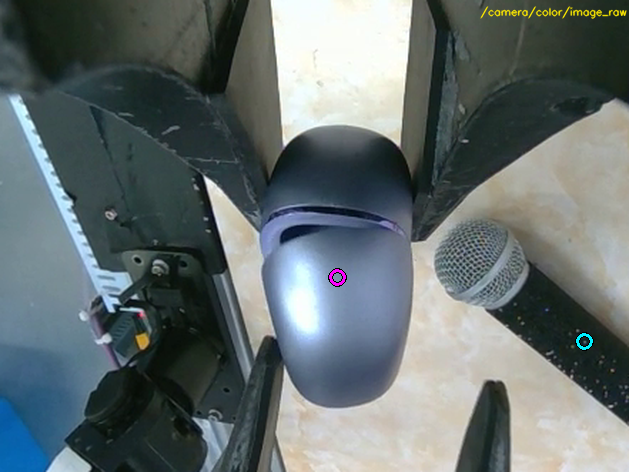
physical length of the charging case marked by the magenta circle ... 2.2 inches
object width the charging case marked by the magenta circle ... 1.1 inches
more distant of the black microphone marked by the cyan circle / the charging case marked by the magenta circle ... the black microphone
